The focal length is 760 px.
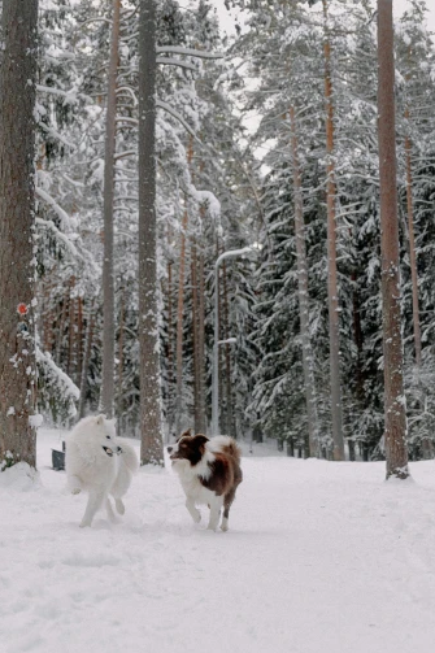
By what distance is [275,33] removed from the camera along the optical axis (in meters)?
23.8

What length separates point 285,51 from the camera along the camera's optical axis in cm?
2443

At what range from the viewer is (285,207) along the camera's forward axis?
3224 centimetres

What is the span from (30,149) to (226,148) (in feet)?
38.6

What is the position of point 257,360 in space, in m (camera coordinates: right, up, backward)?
(2.33, -1.93, -44.69)

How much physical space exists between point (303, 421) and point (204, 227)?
11.6 meters

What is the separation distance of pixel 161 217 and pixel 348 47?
828cm

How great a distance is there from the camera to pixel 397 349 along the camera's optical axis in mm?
13573

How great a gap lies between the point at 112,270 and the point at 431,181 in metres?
13.9

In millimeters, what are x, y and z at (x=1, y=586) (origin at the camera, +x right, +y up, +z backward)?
(-1279, -1531, -4651)

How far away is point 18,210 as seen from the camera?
28.8ft

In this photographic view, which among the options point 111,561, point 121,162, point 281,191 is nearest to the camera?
point 111,561

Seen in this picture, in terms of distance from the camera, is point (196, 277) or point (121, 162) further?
point (196, 277)

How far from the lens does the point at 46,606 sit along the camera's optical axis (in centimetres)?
450

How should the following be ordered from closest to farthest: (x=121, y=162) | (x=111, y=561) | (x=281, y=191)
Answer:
(x=111, y=561) → (x=121, y=162) → (x=281, y=191)

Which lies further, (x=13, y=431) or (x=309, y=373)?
(x=309, y=373)

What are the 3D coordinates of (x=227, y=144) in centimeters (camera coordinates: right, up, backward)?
(28, 484, -2002)

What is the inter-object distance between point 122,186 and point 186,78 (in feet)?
24.7

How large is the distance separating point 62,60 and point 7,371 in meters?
7.96

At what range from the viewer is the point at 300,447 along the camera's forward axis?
39.4 m

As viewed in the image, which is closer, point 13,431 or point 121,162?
point 13,431

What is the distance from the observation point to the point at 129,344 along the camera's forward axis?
39.9m

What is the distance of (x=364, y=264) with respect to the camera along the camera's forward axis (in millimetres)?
32813
